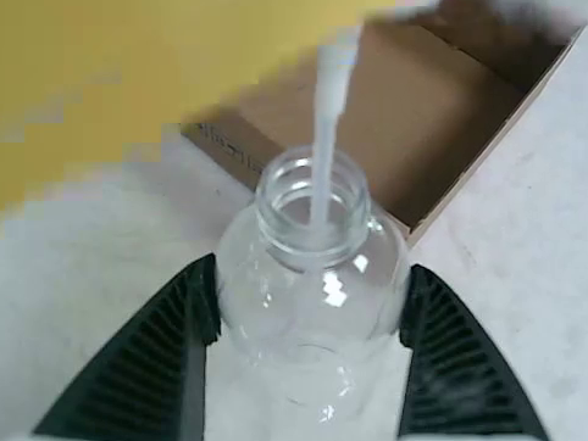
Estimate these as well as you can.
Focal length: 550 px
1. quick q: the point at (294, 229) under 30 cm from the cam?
yes
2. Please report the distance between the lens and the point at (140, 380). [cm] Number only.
9.6
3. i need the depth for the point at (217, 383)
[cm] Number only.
23.0
